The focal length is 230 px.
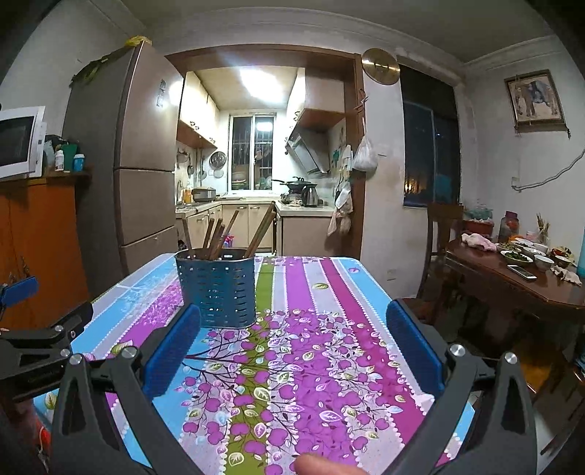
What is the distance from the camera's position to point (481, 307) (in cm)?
124.0

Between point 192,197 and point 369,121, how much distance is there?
98.49 inches

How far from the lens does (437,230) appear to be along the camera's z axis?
1.695 meters

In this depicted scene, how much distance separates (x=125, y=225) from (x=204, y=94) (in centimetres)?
230.2

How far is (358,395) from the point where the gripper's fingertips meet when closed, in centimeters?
23.1

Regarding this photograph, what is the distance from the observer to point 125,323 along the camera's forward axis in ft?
1.158

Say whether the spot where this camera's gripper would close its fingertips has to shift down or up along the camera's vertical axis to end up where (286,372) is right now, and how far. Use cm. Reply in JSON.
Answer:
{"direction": "down", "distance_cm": 16.1}

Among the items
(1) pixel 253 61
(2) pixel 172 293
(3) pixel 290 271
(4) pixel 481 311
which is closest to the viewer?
(2) pixel 172 293

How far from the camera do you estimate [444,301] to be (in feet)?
4.858

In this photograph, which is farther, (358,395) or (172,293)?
(172,293)

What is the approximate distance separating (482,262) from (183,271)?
43.37 inches

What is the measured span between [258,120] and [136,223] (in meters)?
3.175

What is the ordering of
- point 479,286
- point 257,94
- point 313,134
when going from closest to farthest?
1. point 479,286
2. point 313,134
3. point 257,94

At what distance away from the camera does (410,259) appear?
175.8cm

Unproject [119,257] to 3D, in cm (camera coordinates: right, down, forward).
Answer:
(-82.2, 7.1, 81.5)

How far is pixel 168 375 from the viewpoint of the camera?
7.0cm

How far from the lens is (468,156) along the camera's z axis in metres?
1.646

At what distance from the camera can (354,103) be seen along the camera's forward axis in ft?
4.806

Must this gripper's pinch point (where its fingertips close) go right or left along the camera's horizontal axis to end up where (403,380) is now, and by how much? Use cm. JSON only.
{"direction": "right", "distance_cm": 16.5}

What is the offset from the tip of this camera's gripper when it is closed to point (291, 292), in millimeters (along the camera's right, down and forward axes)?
(-7, 92, 434)

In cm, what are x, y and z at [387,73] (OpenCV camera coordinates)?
(75.7, -137.6, 132.5)

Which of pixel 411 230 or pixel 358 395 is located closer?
pixel 358 395

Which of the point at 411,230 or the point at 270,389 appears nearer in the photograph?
the point at 270,389

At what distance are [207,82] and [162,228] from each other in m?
2.109

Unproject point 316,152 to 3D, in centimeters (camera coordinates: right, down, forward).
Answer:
(24.2, -98.2, 233.4)

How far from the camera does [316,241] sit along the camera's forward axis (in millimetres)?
1896

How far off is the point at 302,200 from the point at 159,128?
5.019ft
